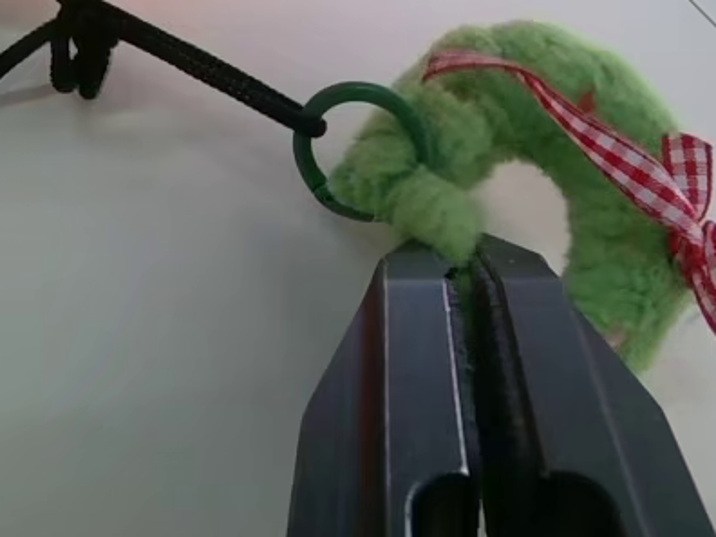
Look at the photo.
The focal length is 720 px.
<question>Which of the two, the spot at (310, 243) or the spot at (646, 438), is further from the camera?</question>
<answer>spot at (310, 243)</answer>
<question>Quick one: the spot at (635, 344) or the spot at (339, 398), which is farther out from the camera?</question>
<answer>spot at (635, 344)</answer>
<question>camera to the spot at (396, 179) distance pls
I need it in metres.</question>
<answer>0.104</answer>
